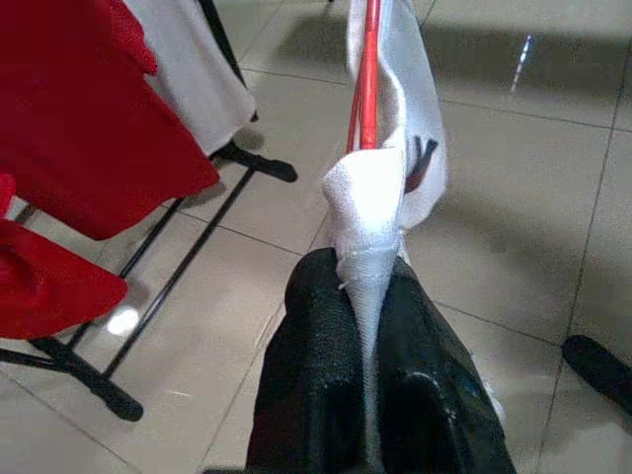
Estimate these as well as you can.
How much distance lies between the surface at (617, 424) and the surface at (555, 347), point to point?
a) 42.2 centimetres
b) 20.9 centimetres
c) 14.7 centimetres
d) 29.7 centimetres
c) 14.7 centimetres
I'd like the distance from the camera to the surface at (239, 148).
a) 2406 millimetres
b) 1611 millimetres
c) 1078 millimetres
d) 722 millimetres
c) 1078 millimetres
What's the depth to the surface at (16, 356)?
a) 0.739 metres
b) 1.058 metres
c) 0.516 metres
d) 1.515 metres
a) 0.739 metres
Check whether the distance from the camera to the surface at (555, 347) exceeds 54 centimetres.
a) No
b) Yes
b) Yes
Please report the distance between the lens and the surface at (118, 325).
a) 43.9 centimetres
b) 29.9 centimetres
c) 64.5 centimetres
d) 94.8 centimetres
d) 94.8 centimetres
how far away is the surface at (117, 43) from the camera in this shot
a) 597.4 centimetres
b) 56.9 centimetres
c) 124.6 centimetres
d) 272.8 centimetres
b) 56.9 centimetres
